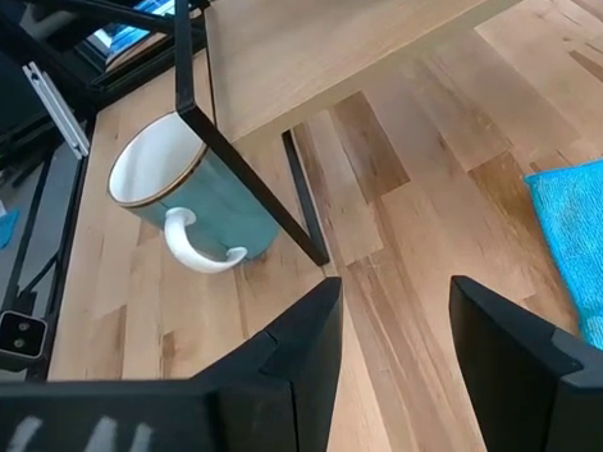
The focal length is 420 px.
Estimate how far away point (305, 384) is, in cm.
6.3
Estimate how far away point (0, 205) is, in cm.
264.9
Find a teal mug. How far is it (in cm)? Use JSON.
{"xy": [188, 204], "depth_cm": 30.5}
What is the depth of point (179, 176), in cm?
29.2
